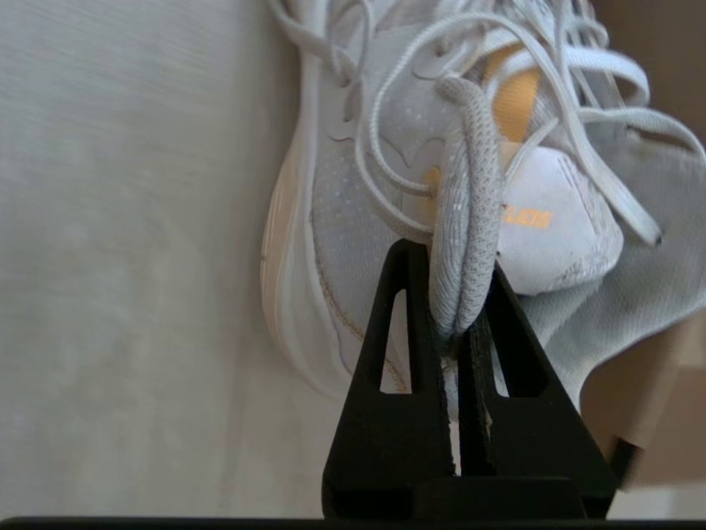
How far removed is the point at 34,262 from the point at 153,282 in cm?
3.9

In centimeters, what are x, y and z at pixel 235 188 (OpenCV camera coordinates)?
(-4.7, -3.1, 20.0)

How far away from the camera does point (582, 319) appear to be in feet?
0.459

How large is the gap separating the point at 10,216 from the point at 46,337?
1.81 inches

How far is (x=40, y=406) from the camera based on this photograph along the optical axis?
7.63 inches

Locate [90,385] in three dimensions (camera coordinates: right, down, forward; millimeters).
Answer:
(-104, 48, 199)

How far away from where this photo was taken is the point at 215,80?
0.186m

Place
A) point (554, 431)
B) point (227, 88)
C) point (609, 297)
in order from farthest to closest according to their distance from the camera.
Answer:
point (227, 88), point (609, 297), point (554, 431)

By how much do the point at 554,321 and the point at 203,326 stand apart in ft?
0.475

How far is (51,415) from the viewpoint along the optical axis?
19.6cm

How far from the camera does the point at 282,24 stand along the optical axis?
0.610 feet

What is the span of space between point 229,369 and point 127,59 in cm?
13.0

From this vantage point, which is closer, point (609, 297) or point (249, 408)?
point (609, 297)

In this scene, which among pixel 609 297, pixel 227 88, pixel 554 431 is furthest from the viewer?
pixel 227 88

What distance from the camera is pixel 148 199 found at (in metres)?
0.188

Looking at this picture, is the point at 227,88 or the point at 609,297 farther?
the point at 227,88

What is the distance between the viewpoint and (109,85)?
0.570 feet

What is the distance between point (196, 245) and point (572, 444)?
0.165 m

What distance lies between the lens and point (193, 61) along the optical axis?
181mm

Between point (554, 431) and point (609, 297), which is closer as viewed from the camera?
point (554, 431)

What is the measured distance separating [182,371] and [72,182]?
0.283 ft

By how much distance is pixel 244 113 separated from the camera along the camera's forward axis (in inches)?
7.60

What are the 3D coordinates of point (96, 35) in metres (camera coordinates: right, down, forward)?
(-0.085, -0.077, 0.169)
